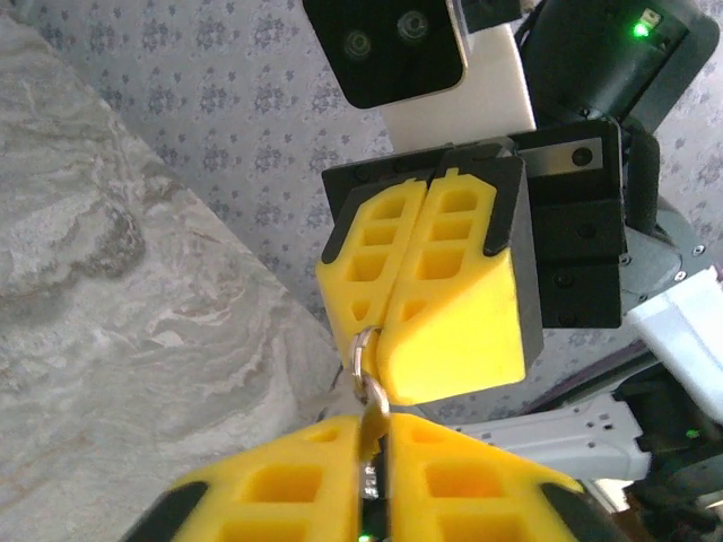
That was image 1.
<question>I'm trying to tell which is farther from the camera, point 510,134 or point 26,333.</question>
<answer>point 26,333</answer>
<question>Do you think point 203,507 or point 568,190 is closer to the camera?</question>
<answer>point 203,507</answer>
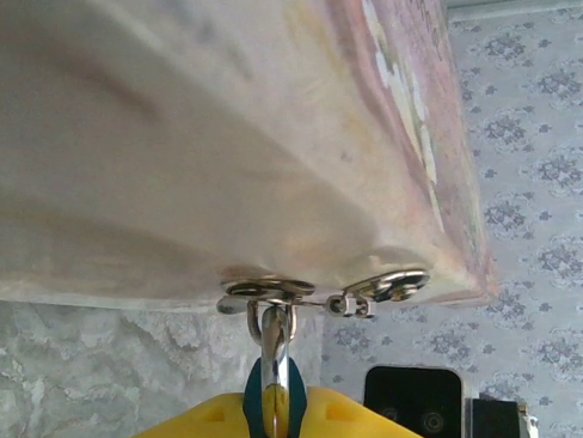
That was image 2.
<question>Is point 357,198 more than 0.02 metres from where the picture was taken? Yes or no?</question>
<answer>yes</answer>
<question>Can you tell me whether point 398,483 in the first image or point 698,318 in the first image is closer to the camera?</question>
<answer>point 398,483 in the first image</answer>
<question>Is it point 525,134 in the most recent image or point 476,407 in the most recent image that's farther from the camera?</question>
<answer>point 525,134 in the most recent image</answer>
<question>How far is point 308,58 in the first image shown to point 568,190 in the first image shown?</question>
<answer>0.552 metres</answer>
